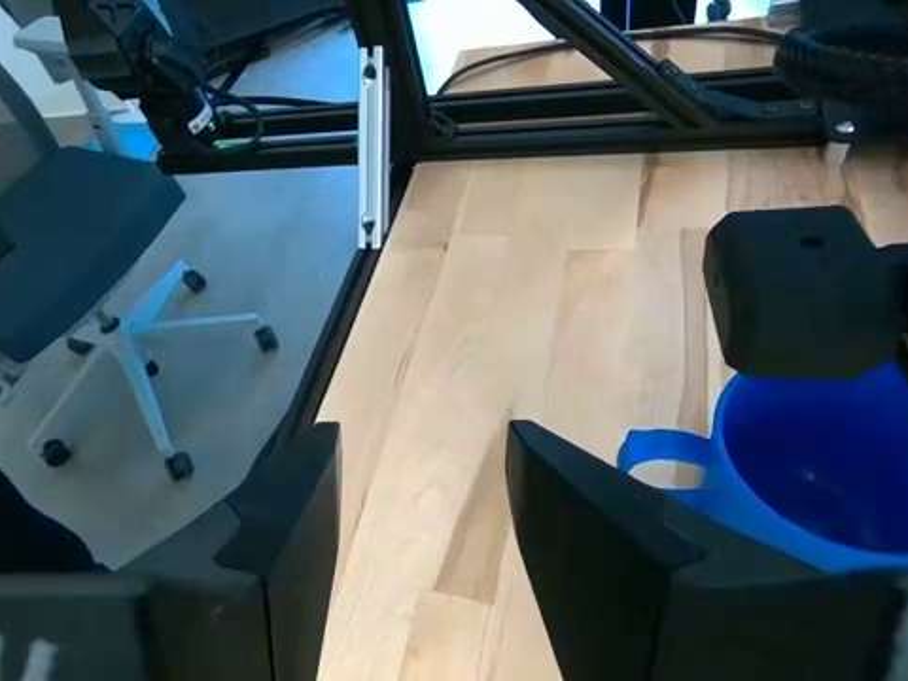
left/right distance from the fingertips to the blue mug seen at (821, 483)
Around 197 millimeters right.
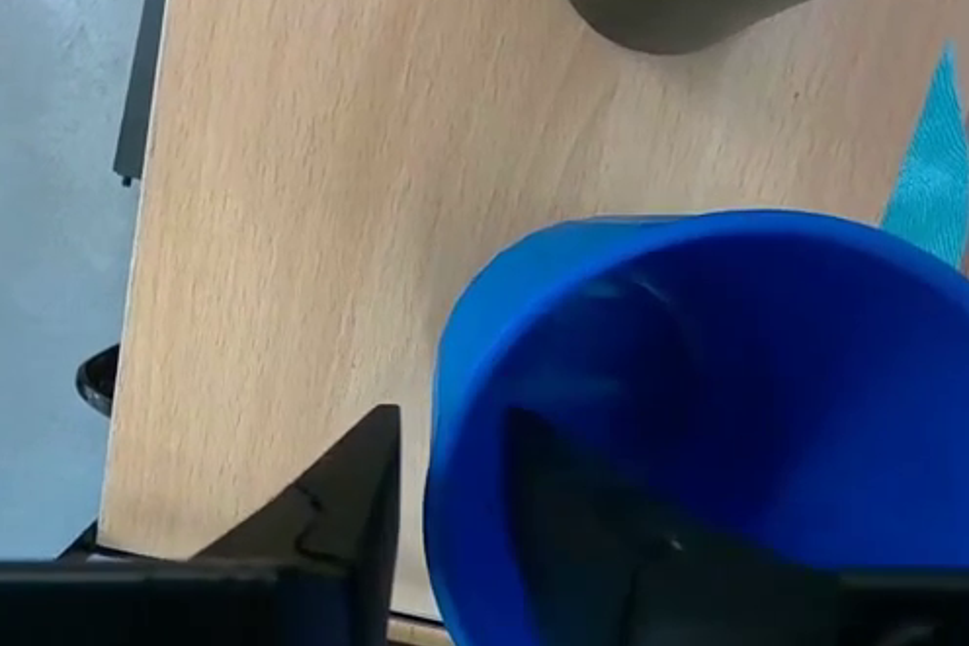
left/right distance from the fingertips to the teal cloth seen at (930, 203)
Around 228 millimeters right.
